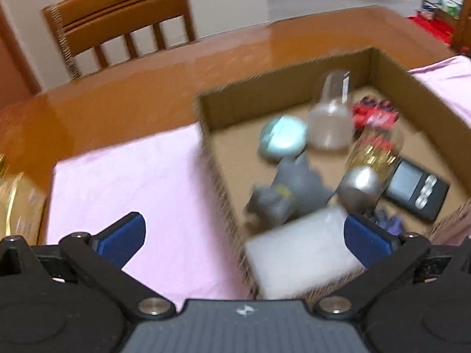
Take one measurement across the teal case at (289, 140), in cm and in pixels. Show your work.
Actual size ≈ 5.0 cm
Edge pixels: (259, 137), (306, 142)
Size in pixels = √((306 − 259)² + (142 − 137)²) = 47 px
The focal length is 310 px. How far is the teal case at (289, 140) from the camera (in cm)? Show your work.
Distance = focal length × actual size ÷ size in pixels = 310 × 5.0 ÷ 47 = 33.0 cm
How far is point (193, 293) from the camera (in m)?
0.251
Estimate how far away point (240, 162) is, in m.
0.339
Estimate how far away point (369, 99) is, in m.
0.334
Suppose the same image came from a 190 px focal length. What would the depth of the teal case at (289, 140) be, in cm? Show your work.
Distance = focal length × actual size ÷ size in pixels = 190 × 5.0 ÷ 47 = 20.2 cm
